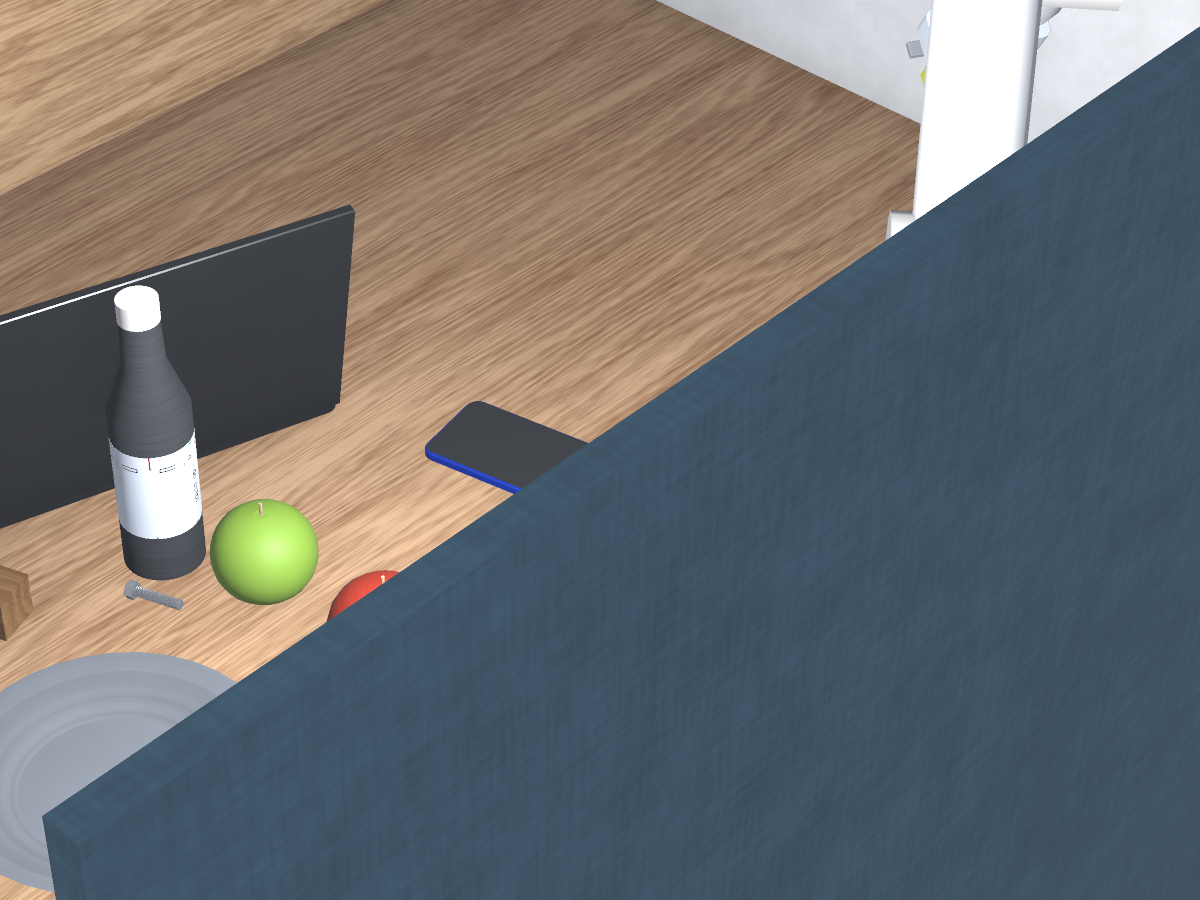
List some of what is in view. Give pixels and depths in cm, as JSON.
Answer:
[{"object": "laptop", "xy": [219, 341], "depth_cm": 193.2}]

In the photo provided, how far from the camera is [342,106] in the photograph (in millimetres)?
2415

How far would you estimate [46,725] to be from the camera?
1.790 m

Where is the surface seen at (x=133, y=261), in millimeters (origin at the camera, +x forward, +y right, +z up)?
(2221, -392, 158)

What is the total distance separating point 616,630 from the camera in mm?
1155

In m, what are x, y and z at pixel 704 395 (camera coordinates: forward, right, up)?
(1.133, 0.045, 0.023)

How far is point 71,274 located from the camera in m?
2.205

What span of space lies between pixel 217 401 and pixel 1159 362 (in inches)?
30.53

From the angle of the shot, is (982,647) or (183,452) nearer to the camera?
(982,647)

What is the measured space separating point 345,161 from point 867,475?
1.159m

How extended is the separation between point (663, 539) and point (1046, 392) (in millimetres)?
328

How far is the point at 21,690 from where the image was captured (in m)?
1.799

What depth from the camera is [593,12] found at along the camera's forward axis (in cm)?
255.6

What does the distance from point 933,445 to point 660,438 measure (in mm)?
251

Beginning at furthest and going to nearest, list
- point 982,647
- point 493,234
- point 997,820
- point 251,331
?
point 493,234, point 251,331, point 997,820, point 982,647

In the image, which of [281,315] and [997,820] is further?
[281,315]

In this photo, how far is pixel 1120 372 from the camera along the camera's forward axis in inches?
57.44

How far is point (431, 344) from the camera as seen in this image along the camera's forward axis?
2141mm
